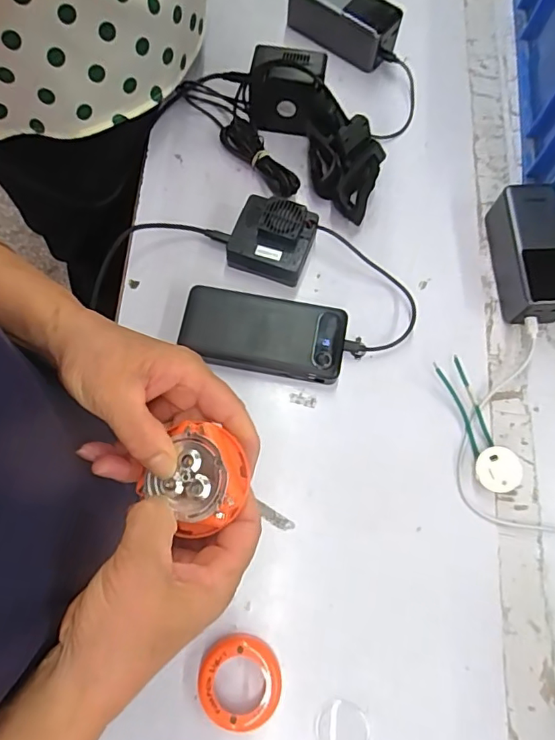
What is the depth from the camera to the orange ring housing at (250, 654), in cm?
40.9
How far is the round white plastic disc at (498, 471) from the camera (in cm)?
45.8
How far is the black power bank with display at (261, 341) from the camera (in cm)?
49.5
